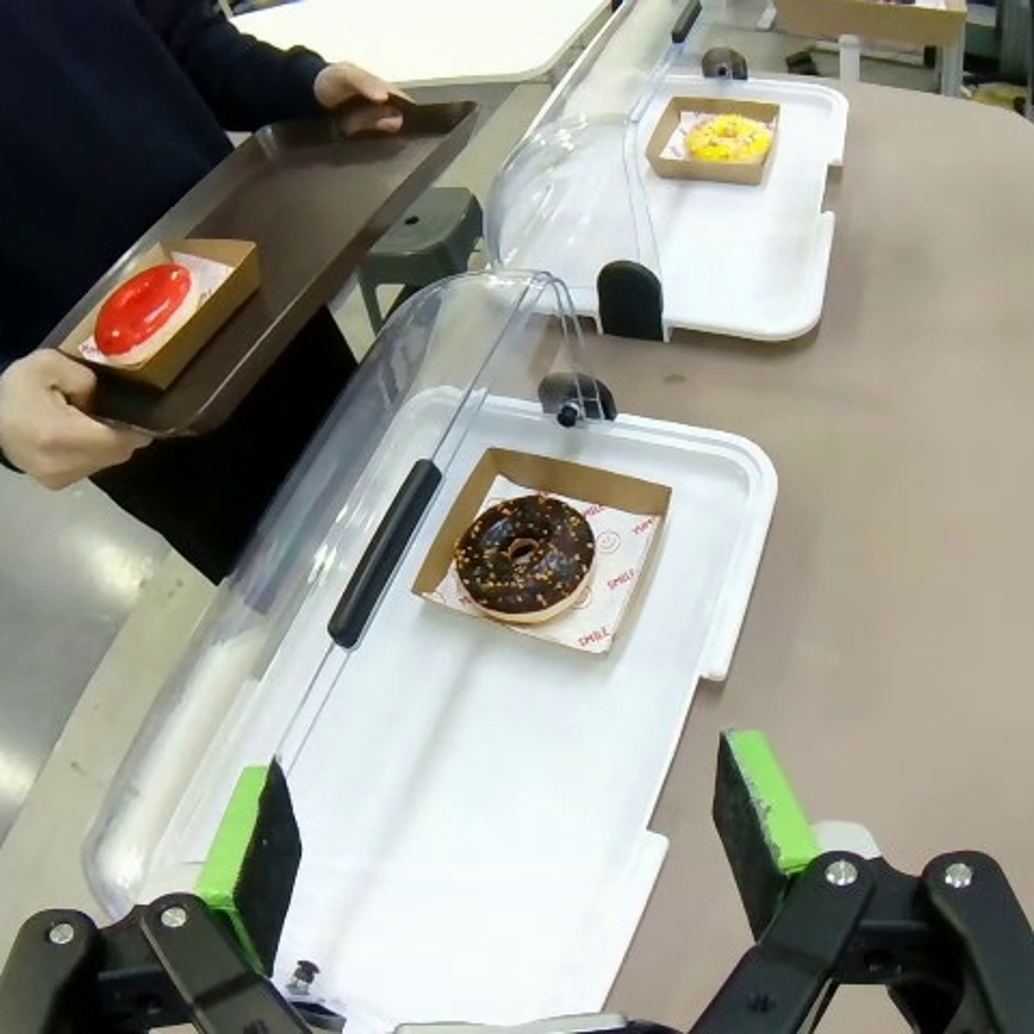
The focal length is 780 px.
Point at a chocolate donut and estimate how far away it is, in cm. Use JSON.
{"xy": [524, 559], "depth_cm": 51.3}
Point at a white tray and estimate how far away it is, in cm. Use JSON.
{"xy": [739, 253], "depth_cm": 65.6}
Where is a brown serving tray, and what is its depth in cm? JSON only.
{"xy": [315, 188], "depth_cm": 59.9}
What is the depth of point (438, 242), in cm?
163.8
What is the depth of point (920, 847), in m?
0.379
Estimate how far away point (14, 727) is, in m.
1.713
